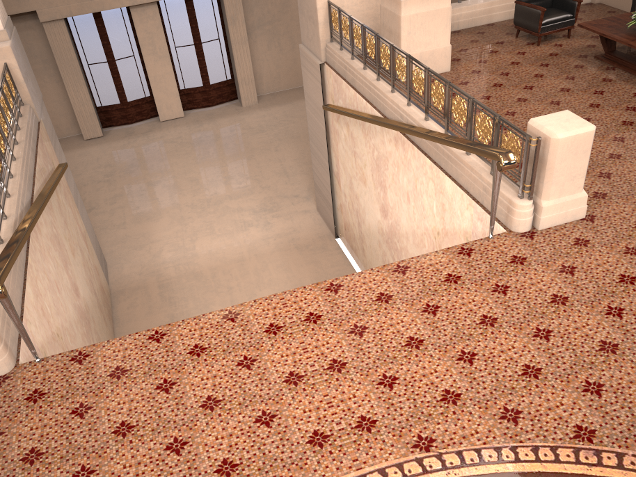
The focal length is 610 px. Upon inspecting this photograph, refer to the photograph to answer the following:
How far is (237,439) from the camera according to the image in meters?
3.62

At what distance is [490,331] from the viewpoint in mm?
4208

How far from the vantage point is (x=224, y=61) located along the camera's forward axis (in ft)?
52.6

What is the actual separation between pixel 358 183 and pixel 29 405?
5.88m

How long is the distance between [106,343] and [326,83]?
5969mm

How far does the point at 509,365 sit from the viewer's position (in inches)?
155

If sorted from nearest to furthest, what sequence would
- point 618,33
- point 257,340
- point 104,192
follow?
point 257,340
point 618,33
point 104,192

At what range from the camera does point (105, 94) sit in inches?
610

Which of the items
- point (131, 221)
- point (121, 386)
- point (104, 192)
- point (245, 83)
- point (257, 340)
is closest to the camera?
point (121, 386)

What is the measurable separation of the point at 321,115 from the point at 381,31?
1.64 meters

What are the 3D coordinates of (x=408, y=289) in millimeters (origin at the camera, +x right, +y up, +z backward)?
(689, -392, -4679)

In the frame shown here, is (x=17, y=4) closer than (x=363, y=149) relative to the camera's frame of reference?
No

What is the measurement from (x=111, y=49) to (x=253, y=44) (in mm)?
3436

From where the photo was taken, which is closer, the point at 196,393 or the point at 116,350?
the point at 196,393

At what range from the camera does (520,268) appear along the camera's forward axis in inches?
188

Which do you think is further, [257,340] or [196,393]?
[257,340]

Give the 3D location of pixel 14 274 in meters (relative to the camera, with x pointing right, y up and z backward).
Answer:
(-2.53, -0.30, -5.10)

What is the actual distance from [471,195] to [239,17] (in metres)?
11.0

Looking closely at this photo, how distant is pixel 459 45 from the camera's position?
9.19 metres

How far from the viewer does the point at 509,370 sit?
3884 millimetres

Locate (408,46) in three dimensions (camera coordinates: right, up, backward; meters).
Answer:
(1.13, 2.37, -8.06)

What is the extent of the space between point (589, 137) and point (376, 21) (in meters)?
5.03

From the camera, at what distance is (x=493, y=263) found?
4846 millimetres
